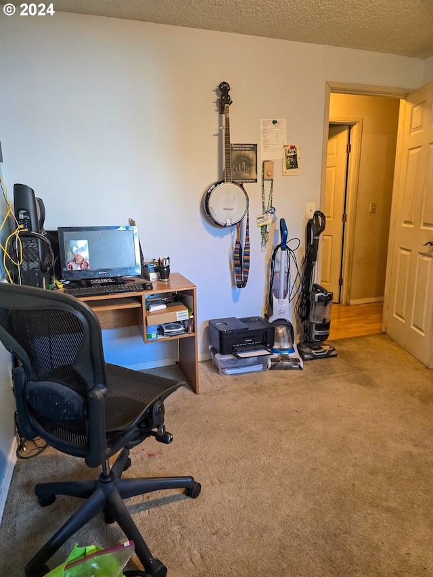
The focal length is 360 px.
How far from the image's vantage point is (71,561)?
1099 millimetres

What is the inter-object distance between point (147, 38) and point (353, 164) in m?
2.58

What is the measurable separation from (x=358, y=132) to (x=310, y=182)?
1.50 meters

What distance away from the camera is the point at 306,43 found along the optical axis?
2717 millimetres

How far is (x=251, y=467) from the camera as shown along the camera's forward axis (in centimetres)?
174

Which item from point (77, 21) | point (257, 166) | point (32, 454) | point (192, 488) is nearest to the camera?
point (192, 488)

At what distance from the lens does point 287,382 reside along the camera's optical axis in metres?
2.57

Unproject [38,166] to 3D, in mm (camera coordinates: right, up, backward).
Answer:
(-1140, 778, -2318)

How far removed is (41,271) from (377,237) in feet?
12.0

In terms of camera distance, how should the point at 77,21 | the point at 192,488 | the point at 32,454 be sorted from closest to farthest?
the point at 192,488 < the point at 32,454 < the point at 77,21

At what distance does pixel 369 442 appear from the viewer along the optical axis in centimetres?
191

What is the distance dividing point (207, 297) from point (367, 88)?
2.12 meters

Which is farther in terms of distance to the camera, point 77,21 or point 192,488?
point 77,21

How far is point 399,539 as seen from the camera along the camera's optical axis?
1.37 meters

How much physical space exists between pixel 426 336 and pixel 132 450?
2.28 metres

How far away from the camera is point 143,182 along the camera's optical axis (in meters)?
2.56

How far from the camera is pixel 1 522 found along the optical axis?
57.0 inches

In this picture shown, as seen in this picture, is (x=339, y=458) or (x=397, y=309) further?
(x=397, y=309)

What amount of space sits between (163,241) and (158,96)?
38.9 inches

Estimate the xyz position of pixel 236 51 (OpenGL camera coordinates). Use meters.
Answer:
(0.14, 1.69, -2.58)

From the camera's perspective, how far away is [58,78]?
2271 mm

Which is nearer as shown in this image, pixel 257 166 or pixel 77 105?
pixel 77 105

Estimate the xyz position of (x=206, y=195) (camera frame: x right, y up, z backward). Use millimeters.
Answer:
(-72, 687, -2668)
